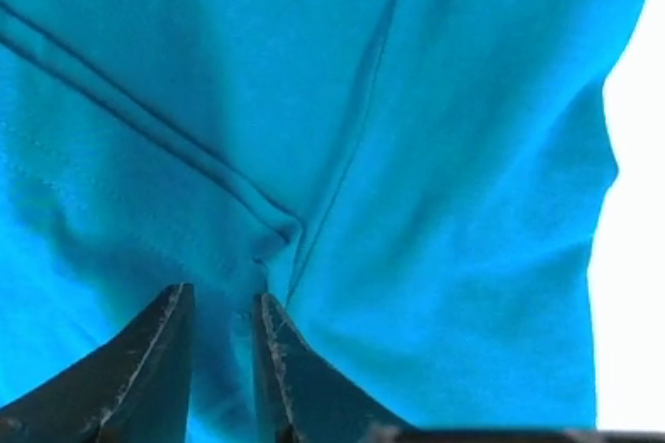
How far do I shift left or right to line up with the teal cloth near (44,70)? Roughly is fine. Tell me briefly.
4 centimeters to the left, roughly.
Approach-axis distance from fingertips to the teal cloth near (44,70), please. Roughly is fine. Tell me briefly.
4 centimeters from the fingertips.
